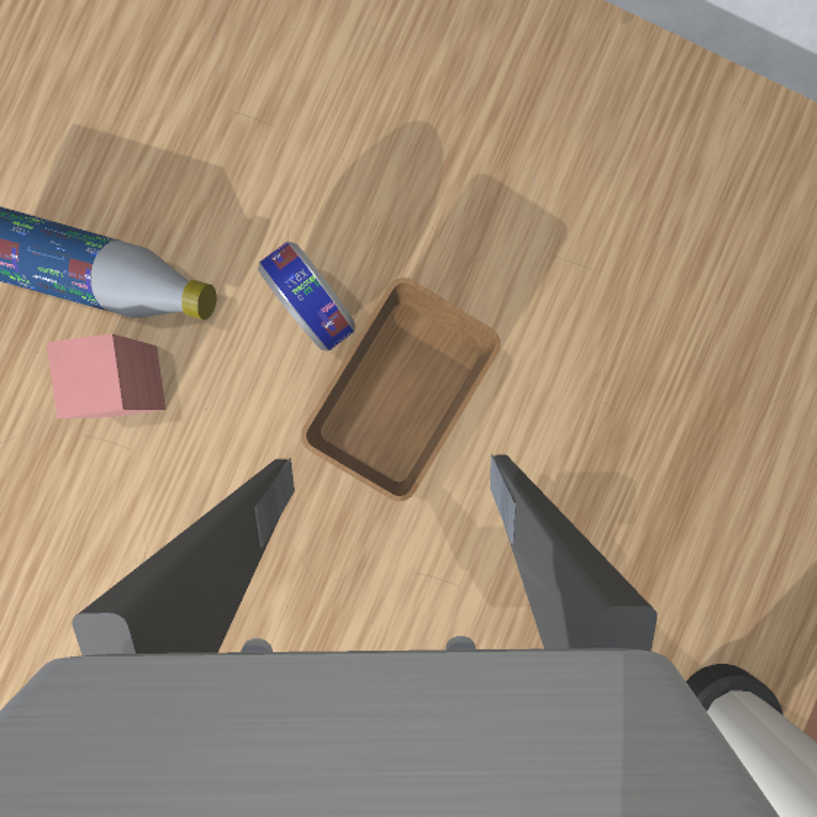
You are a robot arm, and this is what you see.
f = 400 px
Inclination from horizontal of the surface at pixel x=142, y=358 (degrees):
90
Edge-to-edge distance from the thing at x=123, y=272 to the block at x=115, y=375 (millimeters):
19
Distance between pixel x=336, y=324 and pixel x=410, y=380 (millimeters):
94
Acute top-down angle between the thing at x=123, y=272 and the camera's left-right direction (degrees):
15
